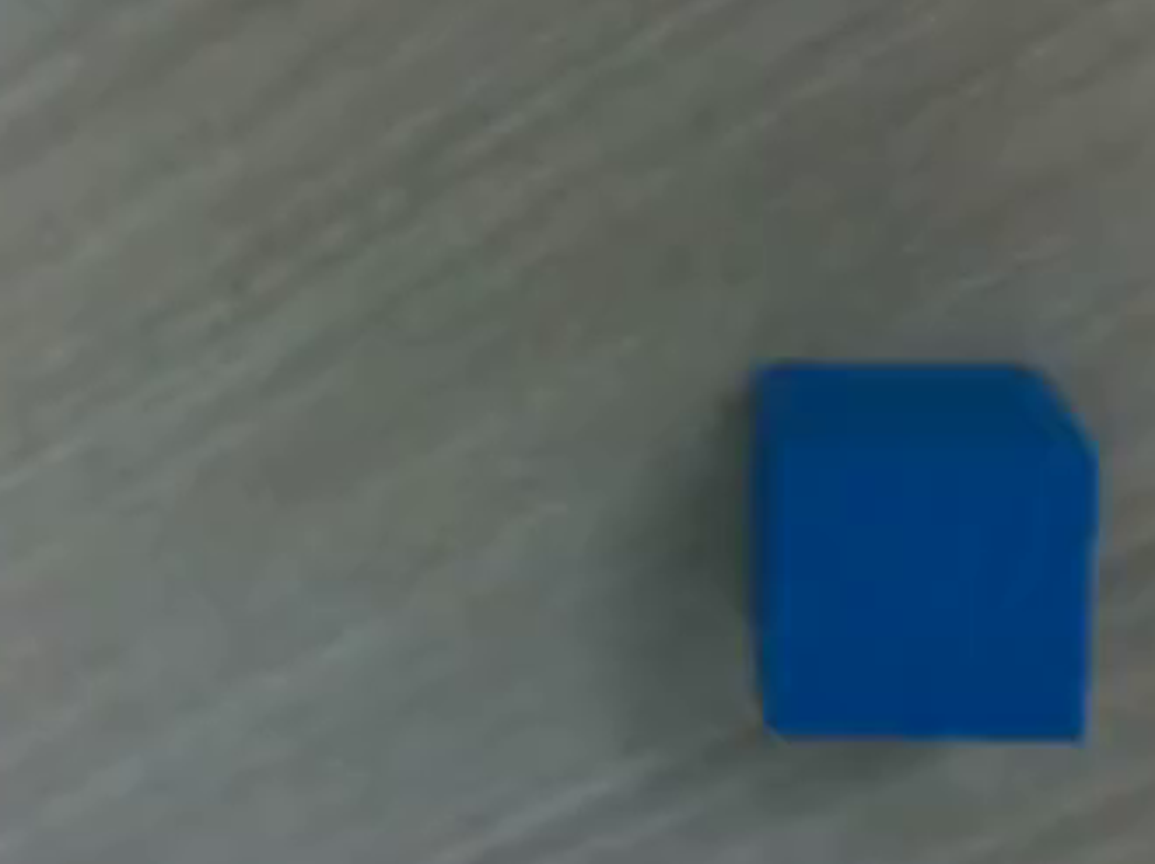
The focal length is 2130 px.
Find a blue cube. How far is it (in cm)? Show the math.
Pixel: (925, 522)
Edges: (756, 549), (1092, 555)
Size in the image = √((1092 − 756)² + (555 − 549)²) = 336 px
True size ≈ 2.6 cm
Depth = focal length × true size ÷ size in the image = 2130 × 2.6 ÷ 336 = 16.5 cm
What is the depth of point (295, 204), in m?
0.194
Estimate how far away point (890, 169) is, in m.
0.188
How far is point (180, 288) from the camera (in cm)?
19.7
